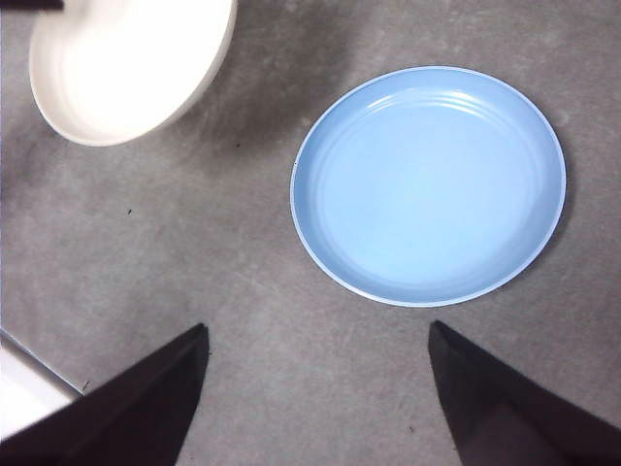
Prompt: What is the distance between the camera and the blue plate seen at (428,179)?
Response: 34.7 centimetres

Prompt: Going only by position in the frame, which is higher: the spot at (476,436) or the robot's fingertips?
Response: the robot's fingertips

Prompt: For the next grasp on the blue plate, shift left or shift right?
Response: right

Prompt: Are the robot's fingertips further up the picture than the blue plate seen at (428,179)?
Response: no

